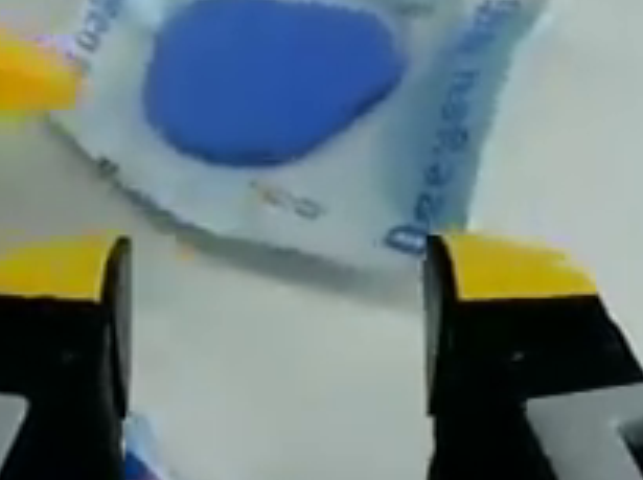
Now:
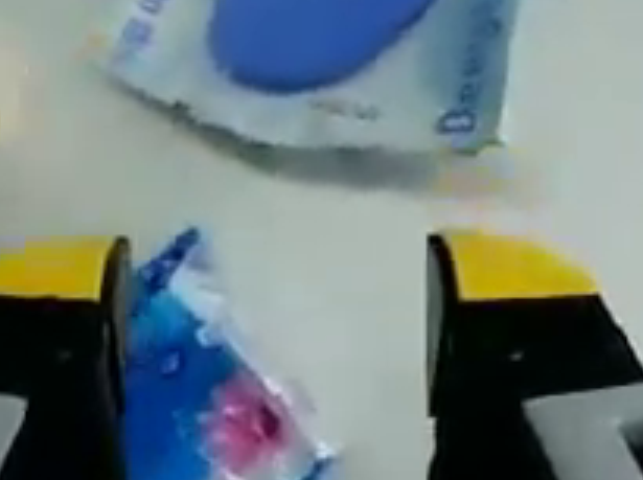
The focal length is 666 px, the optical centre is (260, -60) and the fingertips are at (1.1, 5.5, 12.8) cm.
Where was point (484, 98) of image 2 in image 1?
[445, 215]
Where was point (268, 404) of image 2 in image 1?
out of view
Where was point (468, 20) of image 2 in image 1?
[434, 119]
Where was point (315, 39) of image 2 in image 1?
[259, 109]
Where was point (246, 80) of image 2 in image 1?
[180, 145]
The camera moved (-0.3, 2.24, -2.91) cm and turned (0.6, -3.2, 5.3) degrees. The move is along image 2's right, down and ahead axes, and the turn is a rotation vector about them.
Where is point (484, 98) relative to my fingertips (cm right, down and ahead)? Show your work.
Same point in image 1: (445, 215)
Lens distortion: too large to triangulate
Depth by eye ≈ 18.1 cm
Right of the camera ≈ 6.5 cm
Down from the camera ≈ 4.6 cm
From the fingertips = (right, down, depth) - fingertips = (6.5, 4.6, 18.1) - (1.1, 5.5, 12.8) = (5.4, -0.9, 5.3) cm
Would closing now pinch that exact spot? no
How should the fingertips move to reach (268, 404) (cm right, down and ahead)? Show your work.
Same point in image 1: out of view, so can't triangulate
Depth by eye ≈ 15.8 cm
Right of the camera ≈ 0.2 cm
Down from the camera ≈ 13.4 cm
From the fingertips = (right, down, depth) - fingertips = (0.2, 13.4, 15.8) - (1.1, 5.5, 12.8) = (-0.9, 7.9, 3.0) cm
Would closing now pinch that exact spot? no
